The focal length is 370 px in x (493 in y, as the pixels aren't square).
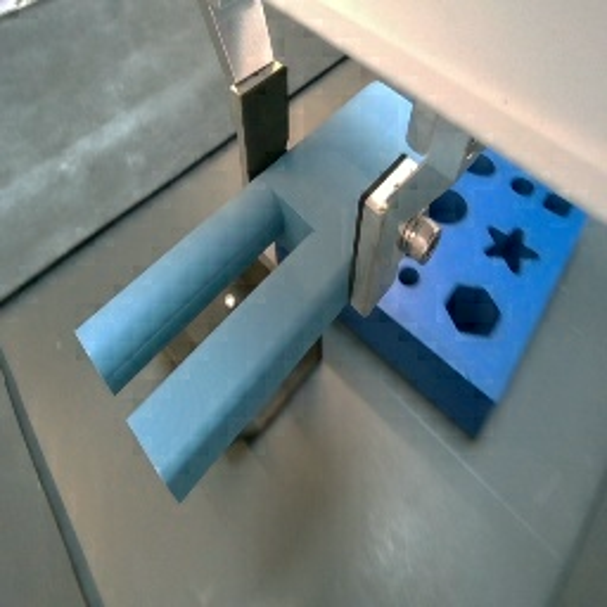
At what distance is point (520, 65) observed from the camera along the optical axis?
58 millimetres

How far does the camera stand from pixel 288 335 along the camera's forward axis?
116 millimetres

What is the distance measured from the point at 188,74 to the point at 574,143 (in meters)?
0.525

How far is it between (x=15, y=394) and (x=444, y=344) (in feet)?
1.278

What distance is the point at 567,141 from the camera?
0.189ft

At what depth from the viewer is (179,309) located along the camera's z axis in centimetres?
12.6

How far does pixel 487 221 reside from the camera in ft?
1.132

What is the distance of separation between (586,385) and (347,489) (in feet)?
0.715

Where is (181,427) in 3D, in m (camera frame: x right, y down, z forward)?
(-0.032, 0.026, 0.101)

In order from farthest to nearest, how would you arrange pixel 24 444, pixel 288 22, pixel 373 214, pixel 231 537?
pixel 288 22
pixel 24 444
pixel 231 537
pixel 373 214

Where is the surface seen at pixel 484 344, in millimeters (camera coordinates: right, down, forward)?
(144, 24, 282)

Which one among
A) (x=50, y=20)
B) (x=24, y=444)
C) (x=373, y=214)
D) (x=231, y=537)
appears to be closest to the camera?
(x=373, y=214)

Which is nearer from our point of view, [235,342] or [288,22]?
[235,342]

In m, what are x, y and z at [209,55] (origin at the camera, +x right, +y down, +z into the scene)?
(-0.121, -0.259, 0.511)

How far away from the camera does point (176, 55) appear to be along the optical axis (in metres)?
0.492

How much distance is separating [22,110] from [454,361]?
0.495 meters

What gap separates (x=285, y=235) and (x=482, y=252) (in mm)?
245

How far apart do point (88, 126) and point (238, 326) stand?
0.436 metres

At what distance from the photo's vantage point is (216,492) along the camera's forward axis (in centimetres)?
29.3

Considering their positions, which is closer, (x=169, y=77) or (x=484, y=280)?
(x=484, y=280)

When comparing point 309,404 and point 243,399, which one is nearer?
point 243,399

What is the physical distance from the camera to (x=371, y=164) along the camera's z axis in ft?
0.483

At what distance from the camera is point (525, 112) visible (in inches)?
2.38
